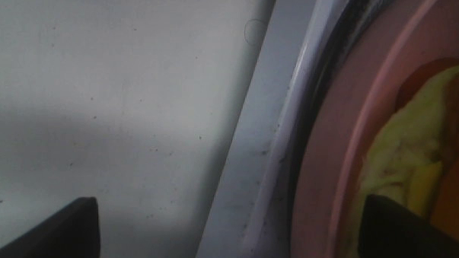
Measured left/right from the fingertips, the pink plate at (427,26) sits 0.084 m to the right.
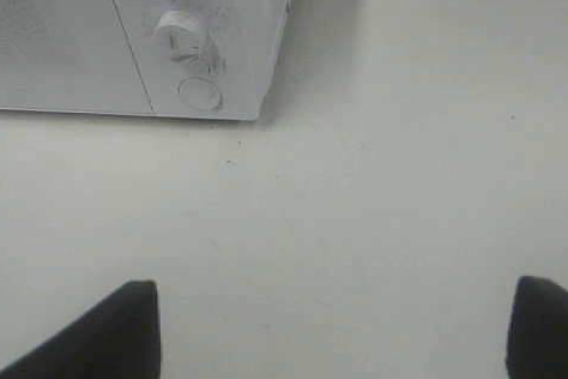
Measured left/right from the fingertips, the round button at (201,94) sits 0.100 m to the left.
